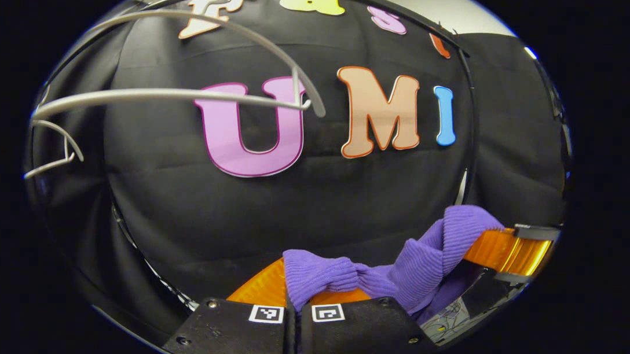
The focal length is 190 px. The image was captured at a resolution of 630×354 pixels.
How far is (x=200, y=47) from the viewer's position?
0.32m

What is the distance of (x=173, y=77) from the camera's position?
0.32 meters

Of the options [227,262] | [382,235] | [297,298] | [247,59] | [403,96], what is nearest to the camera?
[297,298]

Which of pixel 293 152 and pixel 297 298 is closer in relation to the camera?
pixel 297 298

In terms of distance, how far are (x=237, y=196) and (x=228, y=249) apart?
0.19 meters

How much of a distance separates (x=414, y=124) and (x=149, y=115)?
0.82 metres

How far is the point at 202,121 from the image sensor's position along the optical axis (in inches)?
15.23

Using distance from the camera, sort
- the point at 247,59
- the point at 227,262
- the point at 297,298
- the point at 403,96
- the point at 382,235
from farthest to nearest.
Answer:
the point at 382,235
the point at 403,96
the point at 227,262
the point at 247,59
the point at 297,298

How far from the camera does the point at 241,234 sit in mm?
470

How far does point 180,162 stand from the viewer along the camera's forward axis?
1.253 ft

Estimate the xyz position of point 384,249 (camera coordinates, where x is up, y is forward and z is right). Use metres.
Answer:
(-0.327, 0.651, 0.281)

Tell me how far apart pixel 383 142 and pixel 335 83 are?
247mm

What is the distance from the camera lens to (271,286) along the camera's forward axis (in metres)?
0.09

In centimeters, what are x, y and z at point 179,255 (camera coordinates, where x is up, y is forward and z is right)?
(-28.3, 40.4, -40.6)

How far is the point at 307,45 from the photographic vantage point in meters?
0.41

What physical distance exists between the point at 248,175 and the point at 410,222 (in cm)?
63.6

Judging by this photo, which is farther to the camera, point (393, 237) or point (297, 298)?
point (393, 237)

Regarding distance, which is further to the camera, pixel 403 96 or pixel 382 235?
pixel 382 235

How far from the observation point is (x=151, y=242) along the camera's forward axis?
0.36m

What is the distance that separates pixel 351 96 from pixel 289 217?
42.2 cm

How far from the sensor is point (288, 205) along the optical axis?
19.79 inches

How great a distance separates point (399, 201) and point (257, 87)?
24.30 inches

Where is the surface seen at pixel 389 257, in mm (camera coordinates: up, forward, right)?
(-391, 680, 326)
